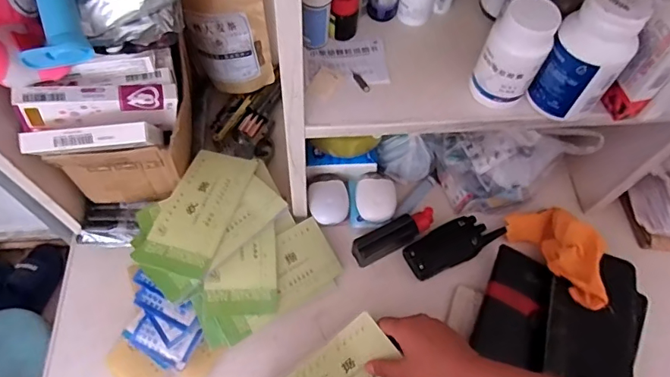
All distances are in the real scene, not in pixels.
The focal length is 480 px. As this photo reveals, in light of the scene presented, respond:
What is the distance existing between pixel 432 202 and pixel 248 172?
0.268 meters

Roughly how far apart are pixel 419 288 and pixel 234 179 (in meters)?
0.279

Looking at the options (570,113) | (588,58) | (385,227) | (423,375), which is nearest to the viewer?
(588,58)

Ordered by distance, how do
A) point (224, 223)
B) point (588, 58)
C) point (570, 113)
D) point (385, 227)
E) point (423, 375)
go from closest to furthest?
point (588, 58)
point (570, 113)
point (423, 375)
point (224, 223)
point (385, 227)

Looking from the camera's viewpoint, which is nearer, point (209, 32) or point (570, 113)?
point (570, 113)

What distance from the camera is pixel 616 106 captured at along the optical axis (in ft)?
1.490

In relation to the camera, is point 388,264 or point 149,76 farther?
point 388,264

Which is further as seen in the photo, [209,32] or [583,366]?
[209,32]

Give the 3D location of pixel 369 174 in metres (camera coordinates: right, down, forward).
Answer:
(0.048, -0.019, 0.666)

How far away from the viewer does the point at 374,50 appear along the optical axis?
495 mm

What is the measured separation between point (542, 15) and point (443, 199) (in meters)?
0.341

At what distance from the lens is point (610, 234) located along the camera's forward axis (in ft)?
2.198

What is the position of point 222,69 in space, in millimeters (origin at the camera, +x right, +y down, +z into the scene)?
(-164, -174, 686)

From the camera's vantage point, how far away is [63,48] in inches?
16.34

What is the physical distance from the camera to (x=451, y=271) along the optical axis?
64.6 cm

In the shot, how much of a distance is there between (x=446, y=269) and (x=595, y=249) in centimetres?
17.9

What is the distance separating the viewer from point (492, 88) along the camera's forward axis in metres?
0.443

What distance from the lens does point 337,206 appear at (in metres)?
0.642

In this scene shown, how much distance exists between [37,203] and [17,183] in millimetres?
55

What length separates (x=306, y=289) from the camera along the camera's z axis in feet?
1.973

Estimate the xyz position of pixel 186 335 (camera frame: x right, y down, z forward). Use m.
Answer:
(-0.173, 0.170, 0.551)

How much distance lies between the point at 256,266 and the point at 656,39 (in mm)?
453

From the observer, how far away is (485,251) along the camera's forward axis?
66.3 centimetres
